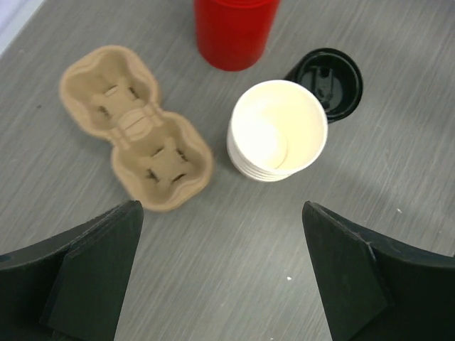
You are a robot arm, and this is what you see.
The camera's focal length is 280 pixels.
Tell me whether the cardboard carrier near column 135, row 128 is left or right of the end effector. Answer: left
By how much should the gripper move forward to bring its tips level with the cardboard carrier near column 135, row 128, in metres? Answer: 0.168 m
